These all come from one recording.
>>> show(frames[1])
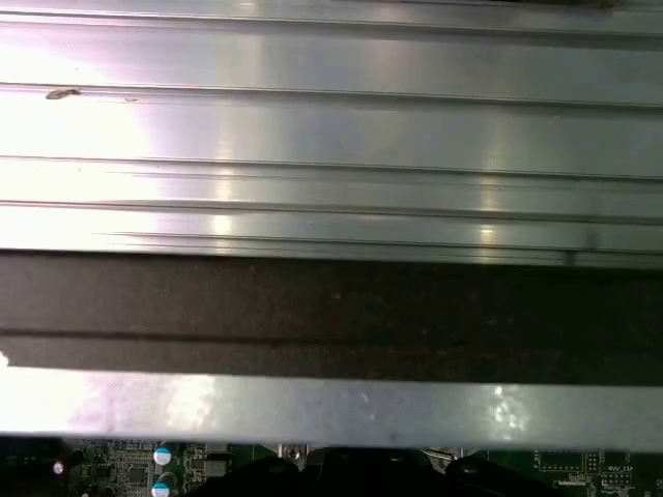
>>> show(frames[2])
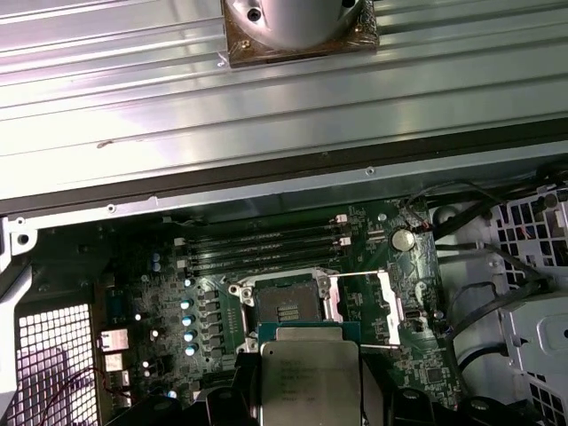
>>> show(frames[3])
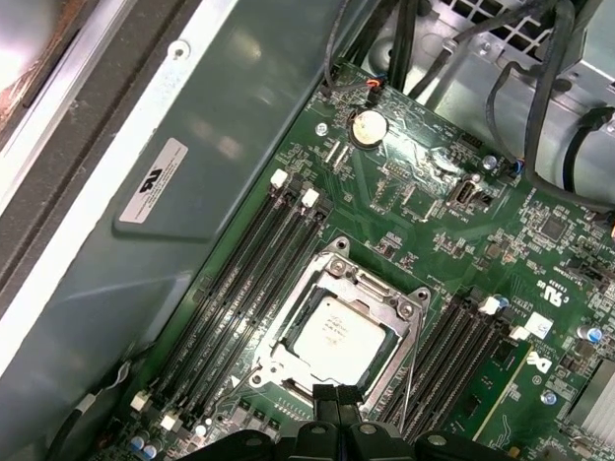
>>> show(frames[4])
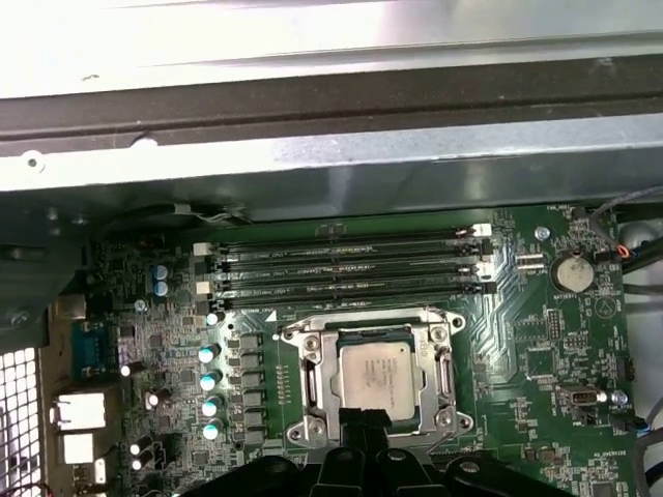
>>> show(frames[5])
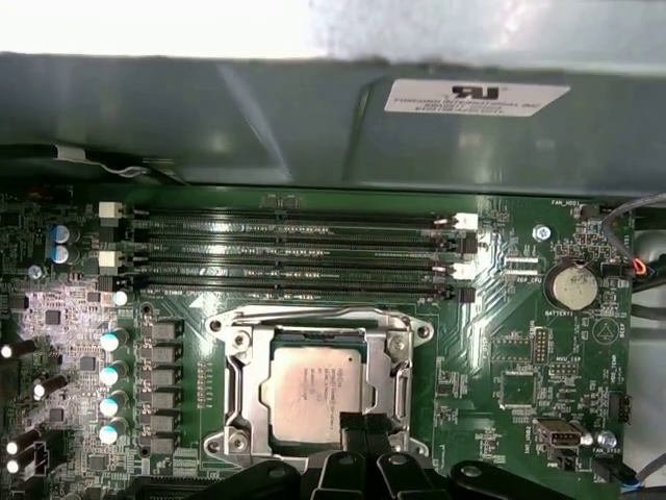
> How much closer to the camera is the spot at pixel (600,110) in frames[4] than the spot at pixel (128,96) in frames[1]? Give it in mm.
140 millimeters
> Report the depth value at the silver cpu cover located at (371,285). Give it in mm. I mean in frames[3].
223 millimeters
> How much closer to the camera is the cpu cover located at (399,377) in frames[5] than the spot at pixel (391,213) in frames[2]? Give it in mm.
147 millimeters
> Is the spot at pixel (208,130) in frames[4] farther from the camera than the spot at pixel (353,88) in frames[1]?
no
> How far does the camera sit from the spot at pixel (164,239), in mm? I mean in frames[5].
183 millimeters
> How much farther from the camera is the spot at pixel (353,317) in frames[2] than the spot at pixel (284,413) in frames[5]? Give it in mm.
138 millimeters
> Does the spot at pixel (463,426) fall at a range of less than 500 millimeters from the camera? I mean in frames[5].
yes
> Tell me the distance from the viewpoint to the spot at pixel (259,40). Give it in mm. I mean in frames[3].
135 millimeters
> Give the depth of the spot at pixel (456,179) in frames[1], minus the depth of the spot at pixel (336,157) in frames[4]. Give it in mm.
142 millimeters
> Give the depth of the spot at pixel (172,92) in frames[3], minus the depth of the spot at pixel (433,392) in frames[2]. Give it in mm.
-223 millimeters
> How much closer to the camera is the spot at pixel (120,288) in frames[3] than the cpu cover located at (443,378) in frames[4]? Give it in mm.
72 millimeters
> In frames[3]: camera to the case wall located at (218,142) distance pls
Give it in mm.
154 millimeters
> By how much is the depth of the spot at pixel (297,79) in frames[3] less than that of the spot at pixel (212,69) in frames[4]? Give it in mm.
55 millimeters
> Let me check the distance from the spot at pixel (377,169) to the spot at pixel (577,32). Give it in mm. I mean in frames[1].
132 millimeters
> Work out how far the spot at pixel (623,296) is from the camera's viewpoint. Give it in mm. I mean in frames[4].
230 millimeters
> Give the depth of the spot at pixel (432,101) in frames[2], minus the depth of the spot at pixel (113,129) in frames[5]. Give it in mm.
245 millimeters
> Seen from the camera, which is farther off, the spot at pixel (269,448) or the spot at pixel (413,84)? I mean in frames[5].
the spot at pixel (269,448)
